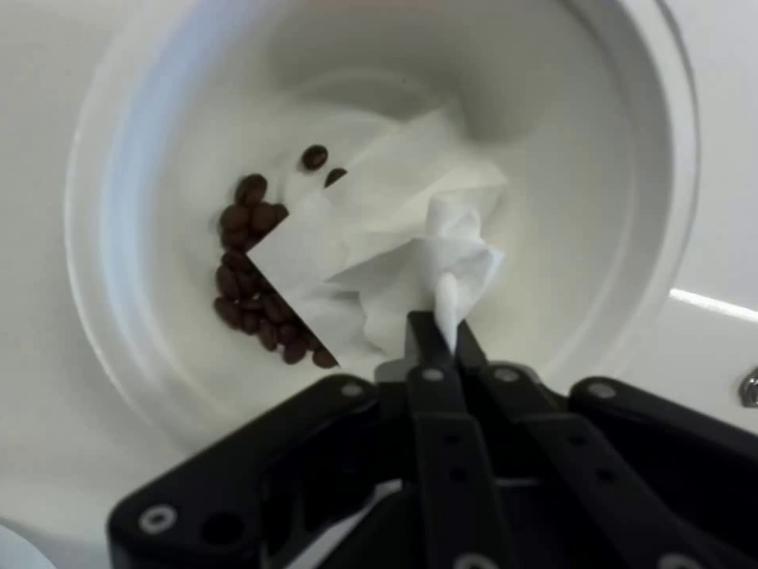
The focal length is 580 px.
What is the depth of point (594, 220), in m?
0.191
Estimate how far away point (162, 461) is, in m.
0.204
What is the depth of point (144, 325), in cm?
17.9
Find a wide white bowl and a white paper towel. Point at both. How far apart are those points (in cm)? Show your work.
Wide white bowl: pixel (238, 81), depth: about 17.3 cm
White paper towel: pixel (377, 254), depth: about 17.0 cm
Offset across the image: about 6.6 cm
Depth offset = 17.3 - 17.0 = 0.3 cm
Total distance = sqrt(offset across the image^2 + depth offset^2) = sqrt(6.6^2 + 0.3^2) = 6.6 cm
